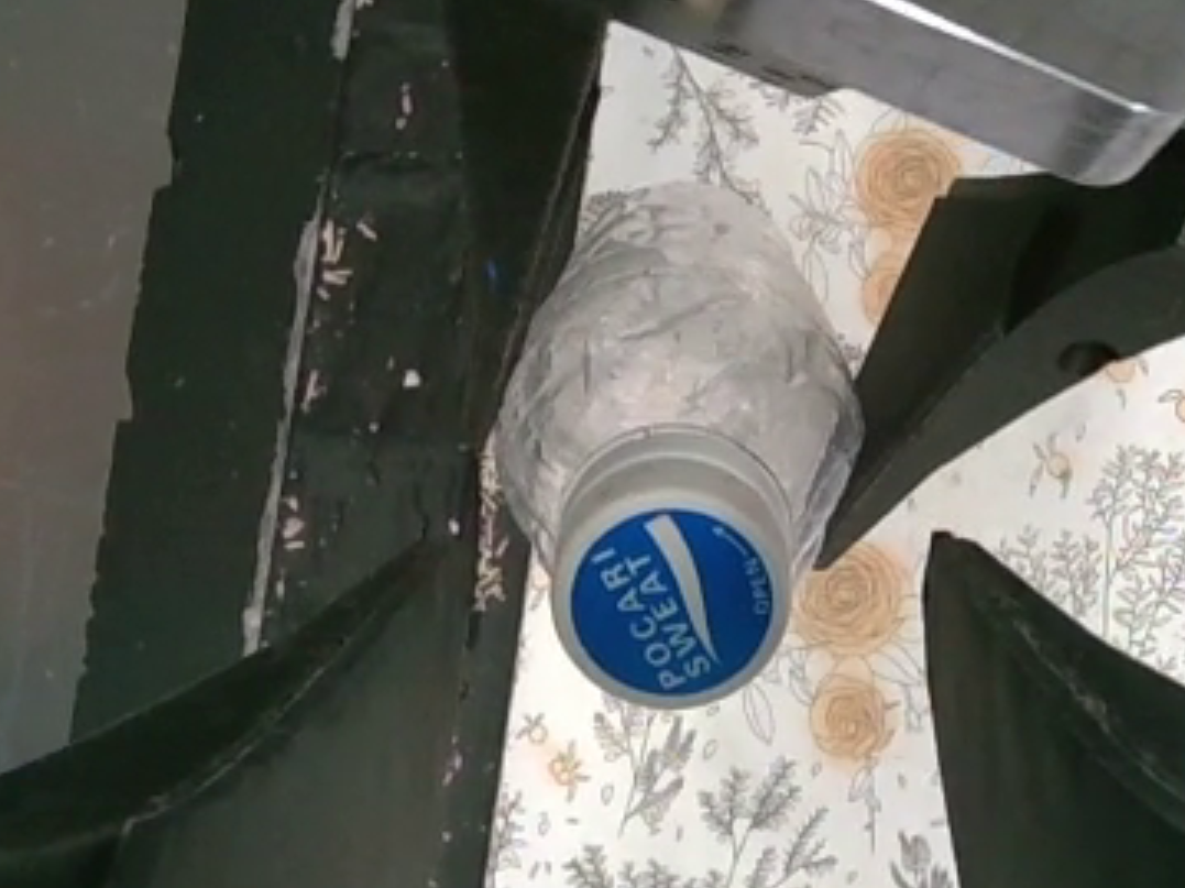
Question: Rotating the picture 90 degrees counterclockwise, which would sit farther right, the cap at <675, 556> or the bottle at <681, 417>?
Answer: the cap

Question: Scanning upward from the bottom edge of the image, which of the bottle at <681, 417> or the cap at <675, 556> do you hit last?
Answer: the bottle

